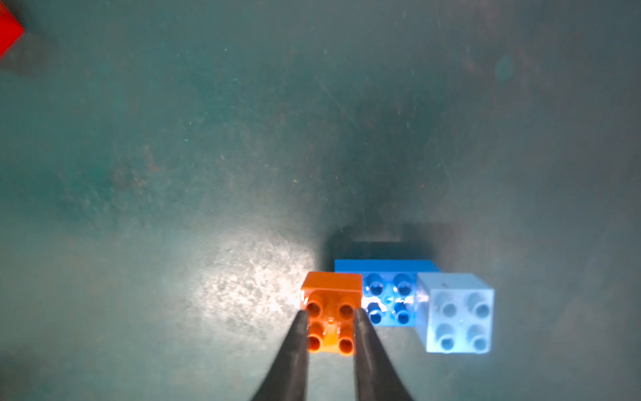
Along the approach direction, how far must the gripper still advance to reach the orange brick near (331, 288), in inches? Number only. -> 0.7
